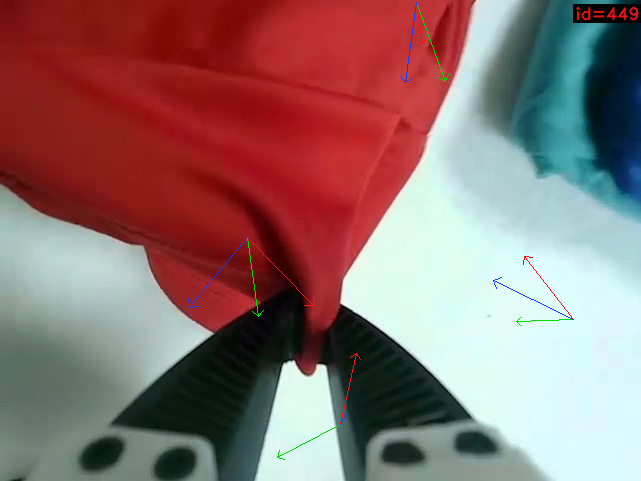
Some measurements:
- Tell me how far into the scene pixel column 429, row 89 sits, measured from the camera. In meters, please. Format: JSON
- {"answer_m": 0.158}
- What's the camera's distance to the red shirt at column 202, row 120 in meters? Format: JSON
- {"answer_m": 0.150}
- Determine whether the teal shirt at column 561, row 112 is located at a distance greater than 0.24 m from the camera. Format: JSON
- {"answer": false}
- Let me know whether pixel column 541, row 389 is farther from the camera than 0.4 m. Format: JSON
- {"answer": false}
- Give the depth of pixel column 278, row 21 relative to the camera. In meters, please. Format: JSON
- {"answer_m": 0.147}
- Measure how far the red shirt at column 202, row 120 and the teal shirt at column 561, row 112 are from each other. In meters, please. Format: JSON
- {"answer_m": 0.114}
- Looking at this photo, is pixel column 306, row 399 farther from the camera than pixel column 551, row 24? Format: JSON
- {"answer": true}
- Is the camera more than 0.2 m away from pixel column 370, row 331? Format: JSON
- {"answer": false}
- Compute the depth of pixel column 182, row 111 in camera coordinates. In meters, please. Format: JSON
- {"answer_m": 0.149}
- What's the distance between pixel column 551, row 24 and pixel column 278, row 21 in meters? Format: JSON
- {"answer_m": 0.090}
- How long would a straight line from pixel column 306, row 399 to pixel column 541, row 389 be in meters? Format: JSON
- {"answer_m": 0.100}
